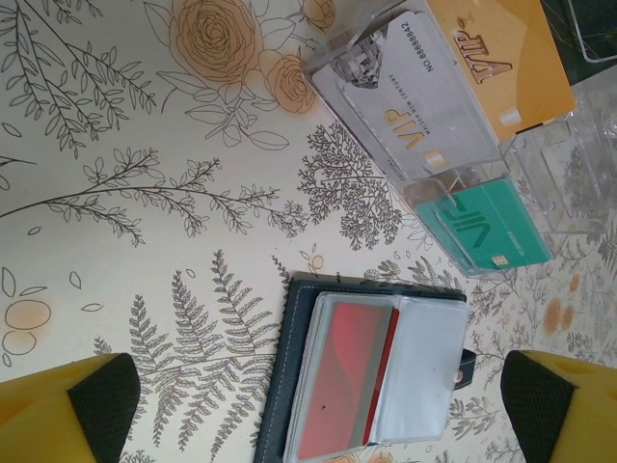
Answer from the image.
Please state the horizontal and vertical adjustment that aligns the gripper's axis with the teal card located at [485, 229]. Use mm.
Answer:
108 mm to the right, then 30 mm down
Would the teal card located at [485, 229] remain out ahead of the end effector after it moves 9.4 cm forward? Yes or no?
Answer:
yes
